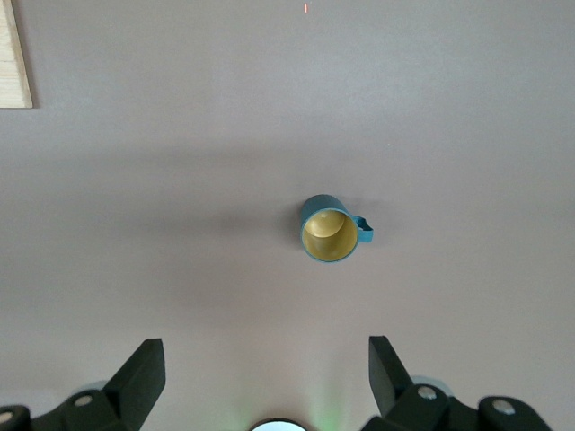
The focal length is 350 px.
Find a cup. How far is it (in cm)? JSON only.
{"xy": [332, 233], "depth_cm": 58.3}
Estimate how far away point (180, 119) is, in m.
0.537
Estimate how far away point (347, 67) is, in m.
0.512
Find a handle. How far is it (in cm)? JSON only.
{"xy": [366, 233], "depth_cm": 50.5}
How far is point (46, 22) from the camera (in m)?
0.501
